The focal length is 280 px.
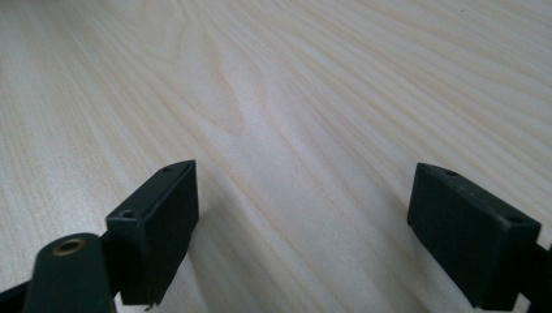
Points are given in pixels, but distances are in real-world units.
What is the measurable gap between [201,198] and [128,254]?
0.154 ft

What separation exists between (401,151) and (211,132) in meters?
0.08

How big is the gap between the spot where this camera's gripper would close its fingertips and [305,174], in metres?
0.004

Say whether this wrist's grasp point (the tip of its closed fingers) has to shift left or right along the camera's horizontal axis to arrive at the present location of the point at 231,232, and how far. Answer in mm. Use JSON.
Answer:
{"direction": "left", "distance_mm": 25}

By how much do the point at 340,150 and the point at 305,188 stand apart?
2.3 centimetres

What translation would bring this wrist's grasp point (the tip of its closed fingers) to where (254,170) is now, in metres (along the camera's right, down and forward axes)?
(-0.017, -0.003, 0.002)

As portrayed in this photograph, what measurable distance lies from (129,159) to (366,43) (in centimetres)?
12.9

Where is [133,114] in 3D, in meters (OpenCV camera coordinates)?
(-0.065, -0.020, 0.129)

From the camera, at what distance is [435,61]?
0.14 m

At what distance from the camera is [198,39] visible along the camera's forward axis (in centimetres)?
15.3

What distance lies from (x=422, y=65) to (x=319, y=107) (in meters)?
0.06

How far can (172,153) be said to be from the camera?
0.389ft

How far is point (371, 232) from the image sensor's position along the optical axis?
0.334ft

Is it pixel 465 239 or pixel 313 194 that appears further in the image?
pixel 313 194

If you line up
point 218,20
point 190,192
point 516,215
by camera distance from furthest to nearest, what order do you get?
point 218,20
point 190,192
point 516,215

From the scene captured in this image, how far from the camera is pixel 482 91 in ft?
0.43

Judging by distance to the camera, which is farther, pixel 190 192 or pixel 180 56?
pixel 180 56

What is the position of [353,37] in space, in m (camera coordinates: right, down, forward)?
(0.042, -0.065, 0.152)

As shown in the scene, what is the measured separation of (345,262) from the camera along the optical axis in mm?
97

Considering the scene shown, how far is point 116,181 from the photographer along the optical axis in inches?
4.43

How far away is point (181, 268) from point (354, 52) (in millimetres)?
128

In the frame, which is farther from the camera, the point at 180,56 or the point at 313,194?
the point at 180,56

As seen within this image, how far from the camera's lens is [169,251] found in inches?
2.84

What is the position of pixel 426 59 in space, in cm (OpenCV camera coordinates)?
(7.7, -5.0, 14.3)

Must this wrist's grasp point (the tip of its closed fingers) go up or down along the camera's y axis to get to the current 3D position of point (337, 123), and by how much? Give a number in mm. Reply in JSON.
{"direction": "up", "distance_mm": 23}

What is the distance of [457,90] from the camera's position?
133 millimetres

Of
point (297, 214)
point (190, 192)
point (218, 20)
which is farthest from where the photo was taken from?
point (218, 20)
